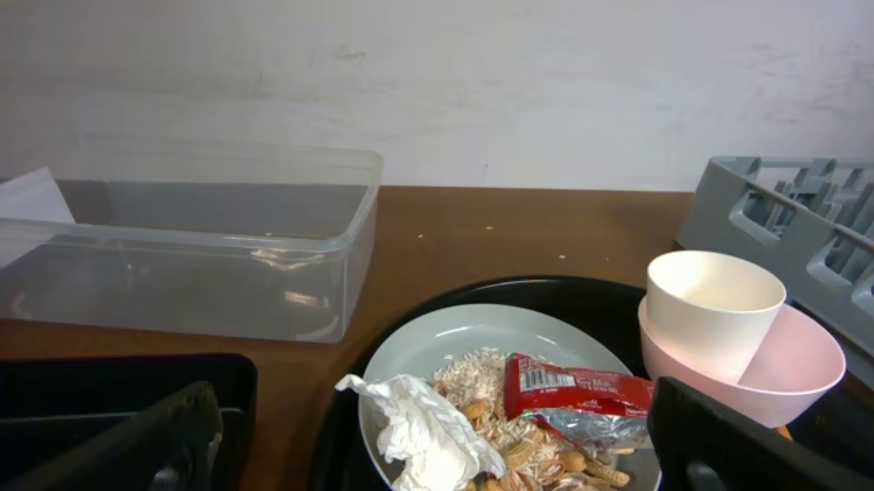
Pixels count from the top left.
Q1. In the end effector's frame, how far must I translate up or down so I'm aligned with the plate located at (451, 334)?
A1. Down: 14.2 centimetres

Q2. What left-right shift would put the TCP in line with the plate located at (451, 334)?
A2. Right: 1.0 centimetres

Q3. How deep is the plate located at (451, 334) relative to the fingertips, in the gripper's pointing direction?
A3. 21.1 centimetres

